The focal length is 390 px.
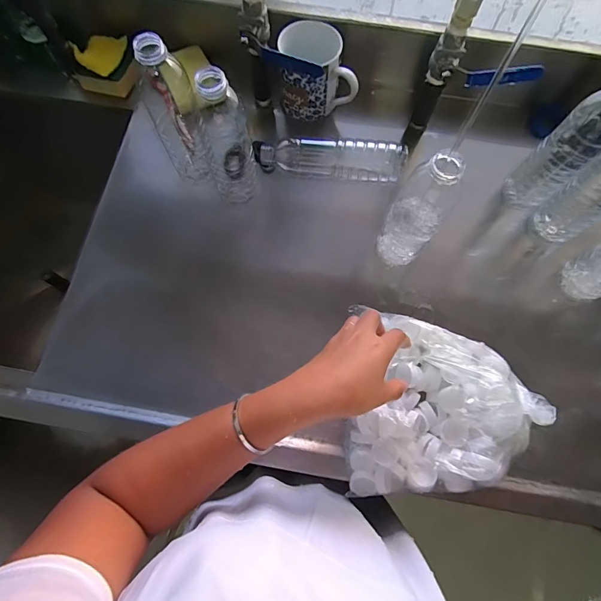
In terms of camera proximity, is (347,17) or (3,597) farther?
(347,17)

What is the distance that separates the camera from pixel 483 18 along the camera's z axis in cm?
59.4

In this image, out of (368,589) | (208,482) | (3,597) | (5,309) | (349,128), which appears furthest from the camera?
(5,309)

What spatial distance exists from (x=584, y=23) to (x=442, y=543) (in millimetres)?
1433

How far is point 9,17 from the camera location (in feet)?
1.920

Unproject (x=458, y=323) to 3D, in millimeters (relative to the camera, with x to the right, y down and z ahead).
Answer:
(217, 32, 531)

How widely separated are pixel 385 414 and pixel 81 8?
29.80 inches

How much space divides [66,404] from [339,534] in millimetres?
378

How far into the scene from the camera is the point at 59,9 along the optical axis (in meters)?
0.582

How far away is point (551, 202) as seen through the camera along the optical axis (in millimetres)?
532

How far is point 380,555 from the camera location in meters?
0.332

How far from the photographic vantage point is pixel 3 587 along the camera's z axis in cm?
21.6

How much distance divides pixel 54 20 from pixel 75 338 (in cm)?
48.5

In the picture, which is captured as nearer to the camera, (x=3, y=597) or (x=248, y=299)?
(x=3, y=597)

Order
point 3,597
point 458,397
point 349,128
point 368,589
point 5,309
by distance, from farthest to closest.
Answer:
1. point 5,309
2. point 349,128
3. point 458,397
4. point 368,589
5. point 3,597

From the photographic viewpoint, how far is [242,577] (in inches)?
9.19

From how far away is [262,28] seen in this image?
492 millimetres

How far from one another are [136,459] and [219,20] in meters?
0.618

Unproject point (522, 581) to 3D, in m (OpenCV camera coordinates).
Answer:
(0.695, 0.879, 1.205)

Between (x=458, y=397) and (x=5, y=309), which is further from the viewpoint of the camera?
(x=5, y=309)

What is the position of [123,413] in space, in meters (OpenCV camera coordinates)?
(-0.227, 0.144, 0.493)

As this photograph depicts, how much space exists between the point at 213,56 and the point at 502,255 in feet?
1.884

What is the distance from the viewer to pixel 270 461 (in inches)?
18.07
